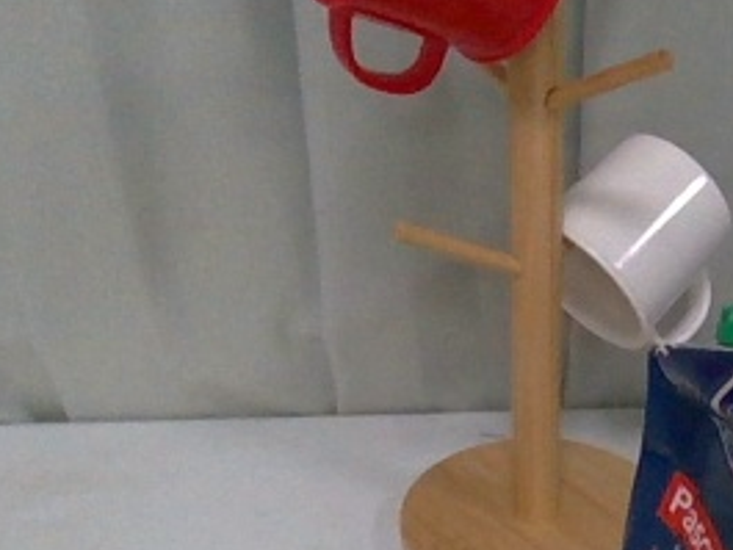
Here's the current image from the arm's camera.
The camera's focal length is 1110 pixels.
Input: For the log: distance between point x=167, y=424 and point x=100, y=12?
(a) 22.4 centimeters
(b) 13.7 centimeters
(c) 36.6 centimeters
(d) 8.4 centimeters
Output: a
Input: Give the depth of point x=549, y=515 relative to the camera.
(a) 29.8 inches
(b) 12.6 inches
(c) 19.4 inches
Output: c
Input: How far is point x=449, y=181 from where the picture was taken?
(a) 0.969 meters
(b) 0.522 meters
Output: b
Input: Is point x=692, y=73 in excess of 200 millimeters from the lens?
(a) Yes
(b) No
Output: a
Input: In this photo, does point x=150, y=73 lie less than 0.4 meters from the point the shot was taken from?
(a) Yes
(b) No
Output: b
